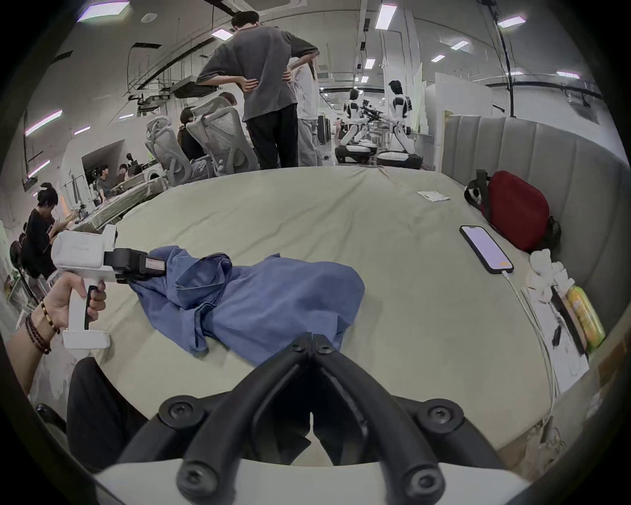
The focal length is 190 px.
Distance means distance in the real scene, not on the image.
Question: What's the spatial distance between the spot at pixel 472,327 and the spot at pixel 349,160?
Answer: Looks like 374.6cm.

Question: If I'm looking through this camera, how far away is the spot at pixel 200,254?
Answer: The depth is 35.3cm.

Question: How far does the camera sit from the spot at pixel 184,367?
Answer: The spot at pixel 184,367 sits about 16.4cm away.

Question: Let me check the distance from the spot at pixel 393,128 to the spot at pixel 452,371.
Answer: My estimate is 315.4cm.

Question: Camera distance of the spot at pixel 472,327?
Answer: About 18.0cm from the camera.

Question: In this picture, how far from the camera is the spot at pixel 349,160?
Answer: Close to 336.6cm.

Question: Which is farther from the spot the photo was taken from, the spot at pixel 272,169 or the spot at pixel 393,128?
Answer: the spot at pixel 393,128

